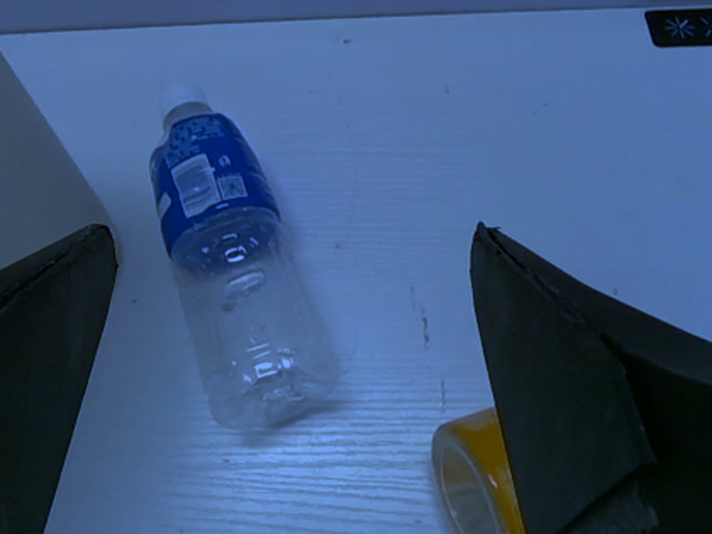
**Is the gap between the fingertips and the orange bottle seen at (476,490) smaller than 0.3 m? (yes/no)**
Yes.

